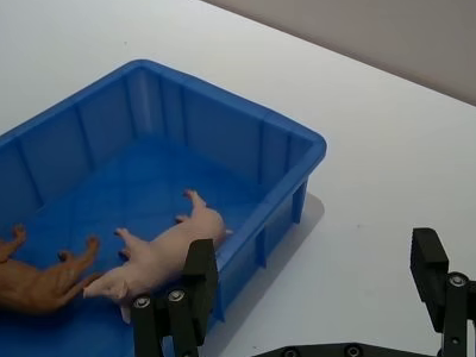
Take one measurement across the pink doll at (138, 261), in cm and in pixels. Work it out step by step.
True size ≈ 8.6 cm
Endpoints: (97, 296), (207, 205)
Size in pixels = √((207 − 97)² + (296 − 205)²) = 143 px
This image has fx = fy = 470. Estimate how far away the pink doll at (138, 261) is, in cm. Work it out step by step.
Distance from the camera = focal length × true size ÷ size in pixels = 470 × 8.6 ÷ 143 = 28.3 cm
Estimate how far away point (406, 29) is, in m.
0.509
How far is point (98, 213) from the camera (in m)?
0.342
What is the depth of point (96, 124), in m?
0.356
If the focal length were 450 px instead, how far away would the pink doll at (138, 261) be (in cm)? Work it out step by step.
Distance from the camera = focal length × true size ÷ size in pixels = 450 × 8.6 ÷ 143 = 27.1 cm
